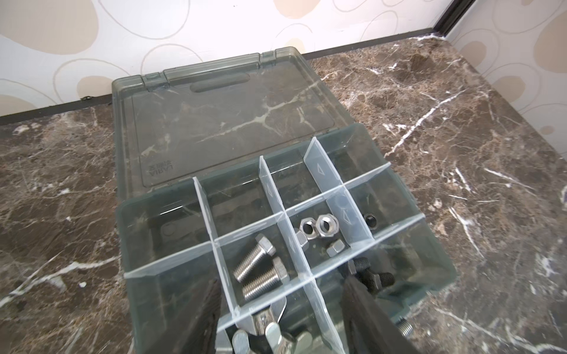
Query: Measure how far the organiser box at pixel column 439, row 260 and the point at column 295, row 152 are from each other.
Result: I get 19.8 cm.
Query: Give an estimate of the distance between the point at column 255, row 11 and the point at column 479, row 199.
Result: They're about 44.8 cm apart.
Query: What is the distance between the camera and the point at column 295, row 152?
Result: Around 25.1 cm.
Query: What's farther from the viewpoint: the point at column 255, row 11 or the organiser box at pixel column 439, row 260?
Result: I think the point at column 255, row 11.
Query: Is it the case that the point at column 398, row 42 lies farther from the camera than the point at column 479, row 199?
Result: yes
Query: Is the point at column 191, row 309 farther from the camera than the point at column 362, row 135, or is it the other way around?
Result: The point at column 362, row 135 is the more distant one.
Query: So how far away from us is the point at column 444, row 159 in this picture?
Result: Roughly 32.9 cm from the viewpoint.
